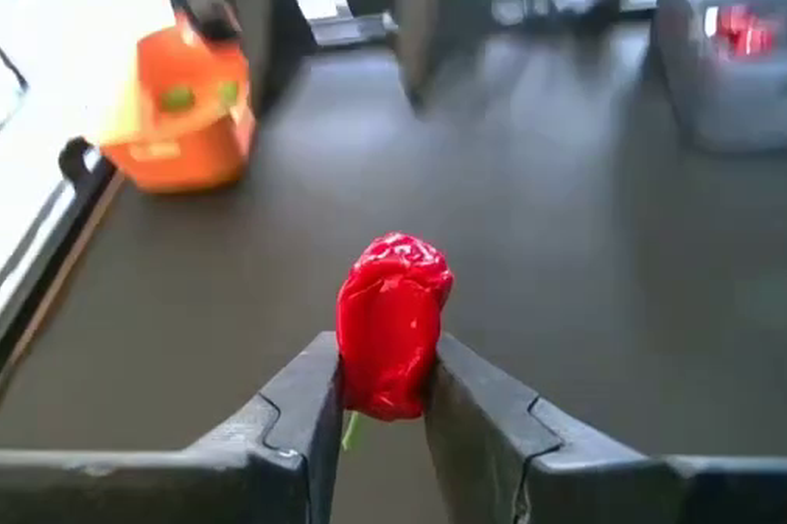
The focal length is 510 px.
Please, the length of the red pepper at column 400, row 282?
3.3 centimeters
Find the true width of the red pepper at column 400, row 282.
1.8 centimeters
